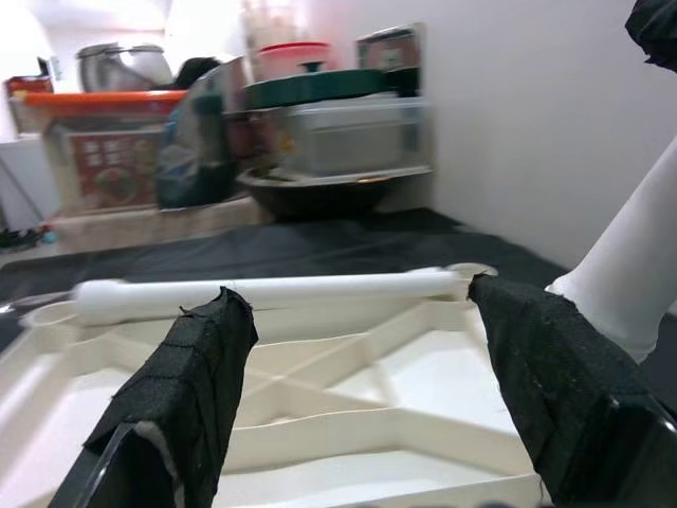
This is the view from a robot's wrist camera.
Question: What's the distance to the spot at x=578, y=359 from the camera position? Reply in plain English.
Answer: Measured from the camera, the spot at x=578, y=359 is 6.5 cm away.

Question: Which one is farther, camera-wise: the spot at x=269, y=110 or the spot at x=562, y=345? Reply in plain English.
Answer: Depth comparison of the spot at x=269, y=110 and the spot at x=562, y=345: the farther is the spot at x=269, y=110.

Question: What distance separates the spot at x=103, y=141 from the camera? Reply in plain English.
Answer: Relative to the camera, the spot at x=103, y=141 sits at a depth of 85.5 cm.

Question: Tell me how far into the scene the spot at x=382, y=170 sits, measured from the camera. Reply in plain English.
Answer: The camera is separated from the spot at x=382, y=170 by 82.0 cm.

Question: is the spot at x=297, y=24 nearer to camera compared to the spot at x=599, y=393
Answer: no

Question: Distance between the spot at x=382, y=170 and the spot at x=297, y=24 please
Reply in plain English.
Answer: The 3D distance between the spot at x=382, y=170 and the spot at x=297, y=24 comes to 54.5 cm.

